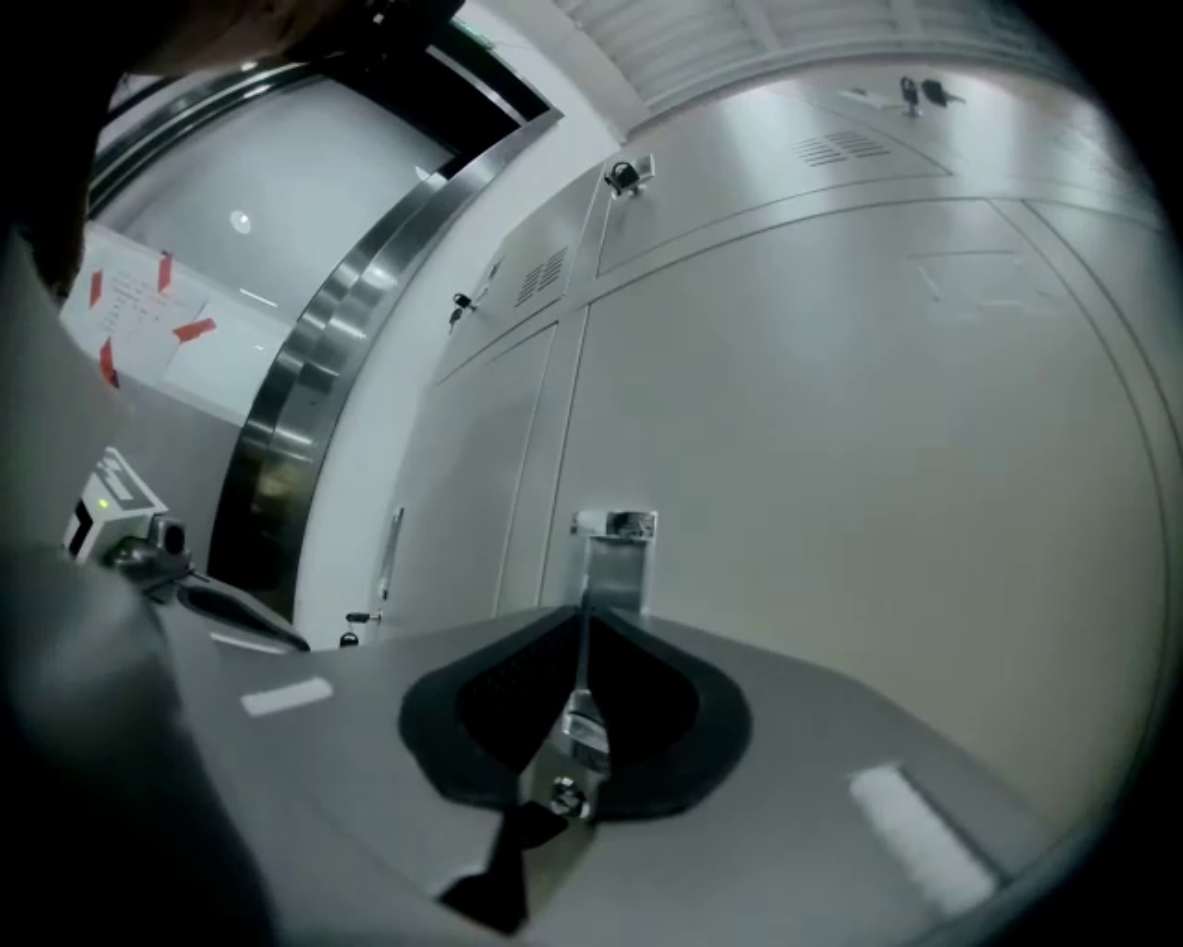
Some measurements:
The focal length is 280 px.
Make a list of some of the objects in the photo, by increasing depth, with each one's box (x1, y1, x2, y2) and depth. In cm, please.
- grey metal locker: [381, 326, 556, 634]; 21.1 cm
- grey metal locker: [436, 165, 601, 377]; 28.6 cm

